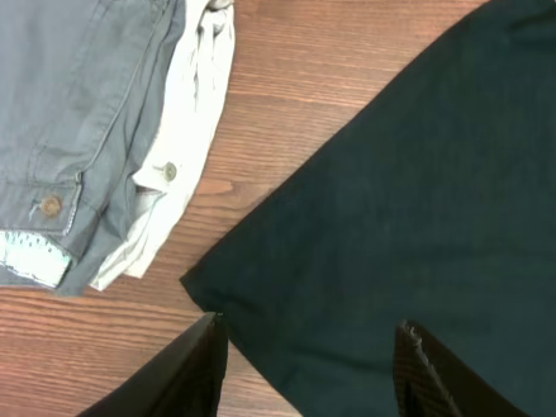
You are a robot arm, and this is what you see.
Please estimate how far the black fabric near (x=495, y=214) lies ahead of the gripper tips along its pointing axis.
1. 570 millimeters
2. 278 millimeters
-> 2
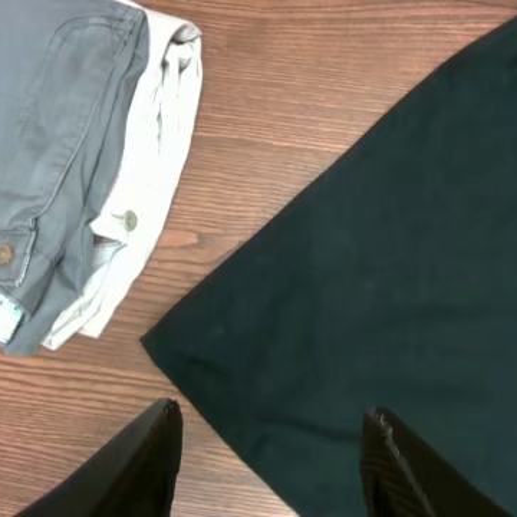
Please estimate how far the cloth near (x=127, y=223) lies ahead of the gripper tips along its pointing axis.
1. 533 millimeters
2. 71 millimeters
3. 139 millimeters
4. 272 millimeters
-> 4
